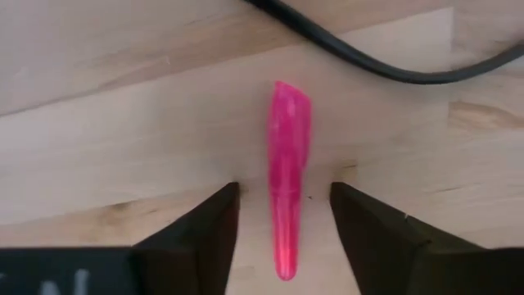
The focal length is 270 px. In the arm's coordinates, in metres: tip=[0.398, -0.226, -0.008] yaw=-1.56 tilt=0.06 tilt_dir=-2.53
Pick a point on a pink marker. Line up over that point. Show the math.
Pink marker: pixel (287, 172)
Going straight down, the gripper lands at: (288, 196)
Gap right in the image ≈ -0.002 m
Gap up in the image ≈ 0.014 m
Image right, in the arm's axes = (cos(yaw), sin(yaw)) = (cos(-1.56), sin(-1.56)) = (0.011, -1.000)
Image up, in the arm's axes = (-sin(yaw), cos(yaw)) = (1.000, 0.011)
Move = gap right · image right + gap up · image up = -0.002 · (0.011, -1.000) + 0.014 · (1.000, 0.011) = (0.014, 0.002) m
Target = tip + move = (0.398, -0.226) + (0.014, 0.002) = (0.412, -0.224) m
Distance to move = √(0.014² + 0.002²) = 0.014 m
Already lined up (within 0.02 m)? 0.014 < 0.02, so yes
